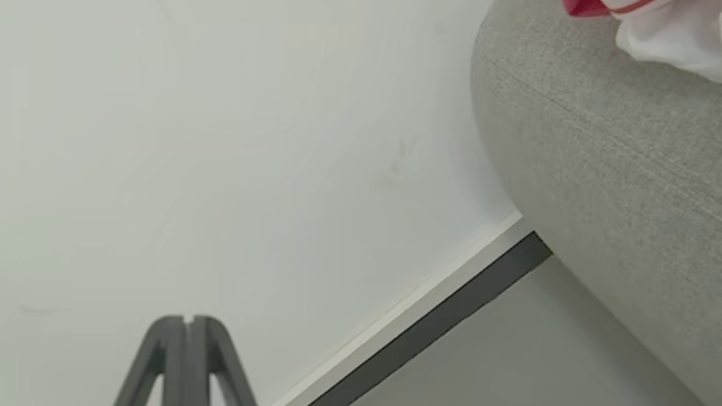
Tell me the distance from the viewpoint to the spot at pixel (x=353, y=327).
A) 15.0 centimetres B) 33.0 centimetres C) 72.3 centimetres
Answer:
C) 72.3 centimetres
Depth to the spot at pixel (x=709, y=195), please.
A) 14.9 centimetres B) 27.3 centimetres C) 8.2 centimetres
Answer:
B) 27.3 centimetres
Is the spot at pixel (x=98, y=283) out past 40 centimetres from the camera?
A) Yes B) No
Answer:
A) Yes
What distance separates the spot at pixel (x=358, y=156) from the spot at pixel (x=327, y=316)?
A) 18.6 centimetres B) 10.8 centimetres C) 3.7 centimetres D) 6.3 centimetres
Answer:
A) 18.6 centimetres
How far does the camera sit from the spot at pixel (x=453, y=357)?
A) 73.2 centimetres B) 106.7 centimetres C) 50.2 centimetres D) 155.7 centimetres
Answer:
A) 73.2 centimetres
